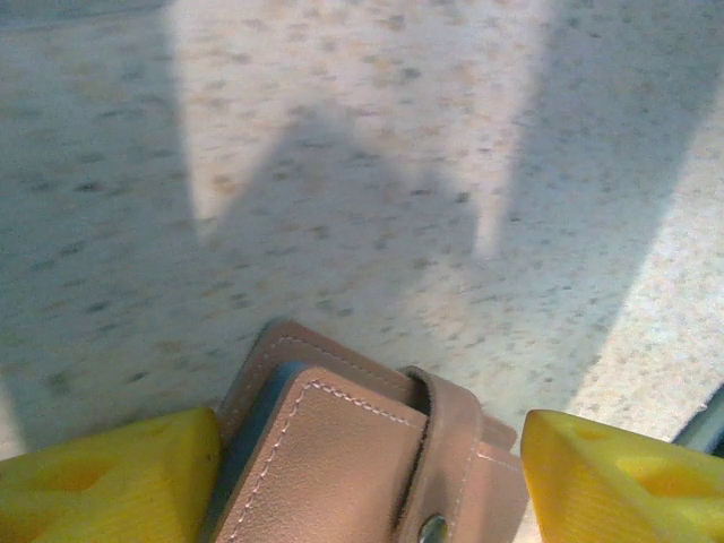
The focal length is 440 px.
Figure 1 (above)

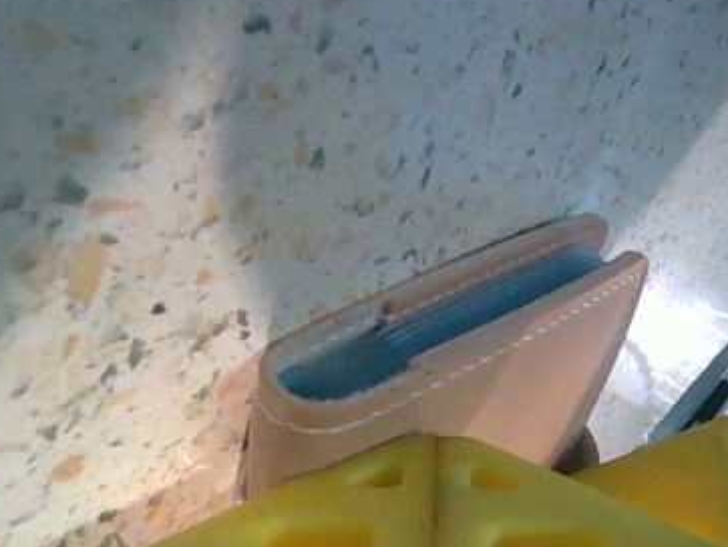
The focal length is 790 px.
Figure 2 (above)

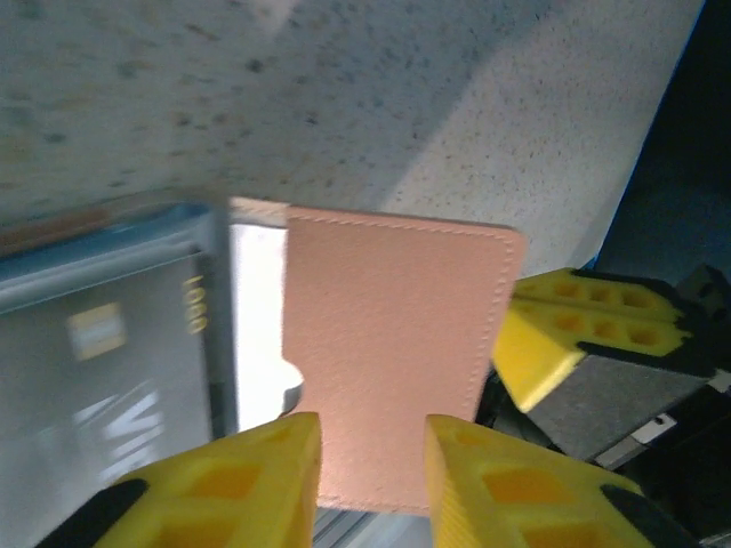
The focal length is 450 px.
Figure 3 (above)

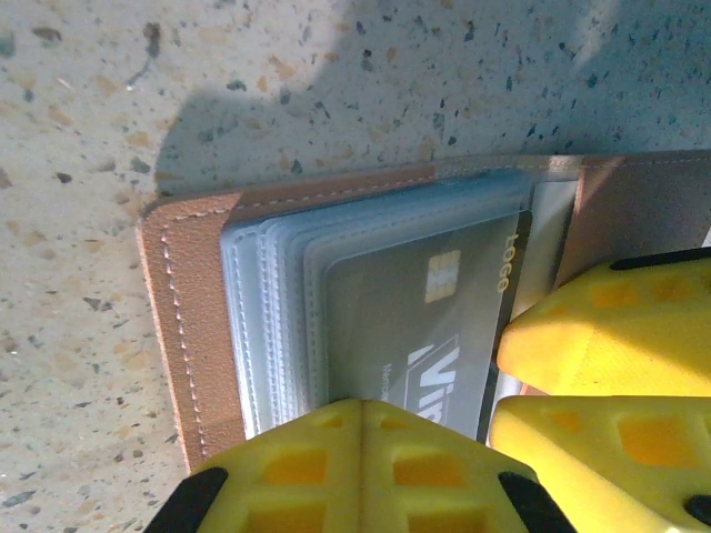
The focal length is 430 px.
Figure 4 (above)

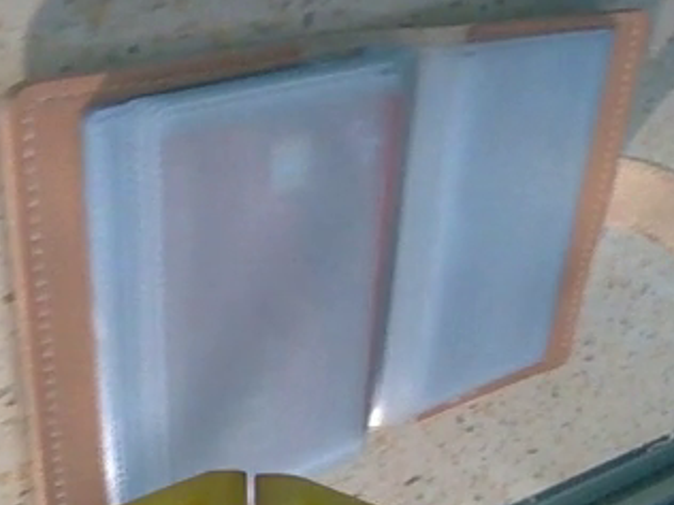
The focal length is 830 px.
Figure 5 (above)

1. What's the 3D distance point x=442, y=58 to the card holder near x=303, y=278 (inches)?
~2.1 inches
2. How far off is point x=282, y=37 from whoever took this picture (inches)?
Point x=282, y=37 sits about 6.2 inches away.
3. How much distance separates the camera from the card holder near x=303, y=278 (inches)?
About 6.7 inches from the camera.
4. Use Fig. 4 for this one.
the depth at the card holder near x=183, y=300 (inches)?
2.9 inches, roughly.
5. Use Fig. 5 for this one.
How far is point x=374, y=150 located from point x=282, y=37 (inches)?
Approximately 1.1 inches.
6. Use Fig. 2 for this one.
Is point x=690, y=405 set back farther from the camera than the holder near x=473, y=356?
yep
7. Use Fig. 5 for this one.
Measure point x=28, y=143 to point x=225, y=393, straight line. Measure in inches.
About 2.7 inches apart.
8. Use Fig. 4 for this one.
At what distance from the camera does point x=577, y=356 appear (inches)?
That's 4.2 inches.
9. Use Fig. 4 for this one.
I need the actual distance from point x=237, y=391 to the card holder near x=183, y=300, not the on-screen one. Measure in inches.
approx 0.9 inches
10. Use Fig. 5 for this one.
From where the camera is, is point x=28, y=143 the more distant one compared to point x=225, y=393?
nope
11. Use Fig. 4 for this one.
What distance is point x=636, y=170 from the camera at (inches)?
4.7 inches from the camera.
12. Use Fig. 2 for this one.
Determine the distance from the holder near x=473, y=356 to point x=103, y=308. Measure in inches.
Best guess: 1.9 inches.
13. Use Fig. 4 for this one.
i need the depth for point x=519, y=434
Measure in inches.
Roughly 3.4 inches from the viewpoint.
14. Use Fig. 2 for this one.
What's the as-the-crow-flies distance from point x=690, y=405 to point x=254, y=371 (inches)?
My estimate is 16.2 inches.
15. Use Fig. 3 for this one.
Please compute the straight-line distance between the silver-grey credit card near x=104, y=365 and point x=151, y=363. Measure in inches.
0.4 inches
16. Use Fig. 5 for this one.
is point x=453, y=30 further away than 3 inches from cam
yep
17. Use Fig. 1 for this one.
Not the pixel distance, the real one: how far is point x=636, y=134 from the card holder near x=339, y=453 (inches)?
It comes to 6.6 inches.
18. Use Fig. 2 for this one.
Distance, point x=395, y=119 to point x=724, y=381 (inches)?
That's roughly 19.8 inches.
